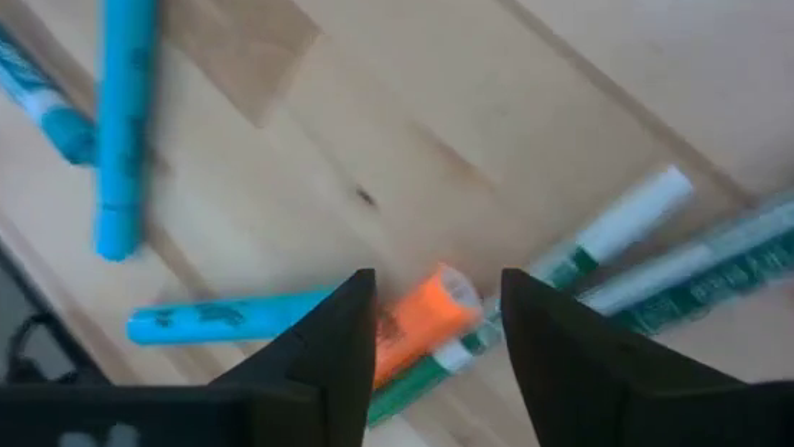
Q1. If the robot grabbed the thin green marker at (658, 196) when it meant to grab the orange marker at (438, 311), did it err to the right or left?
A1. Right.

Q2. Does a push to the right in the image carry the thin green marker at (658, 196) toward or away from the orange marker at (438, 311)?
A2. Away from.

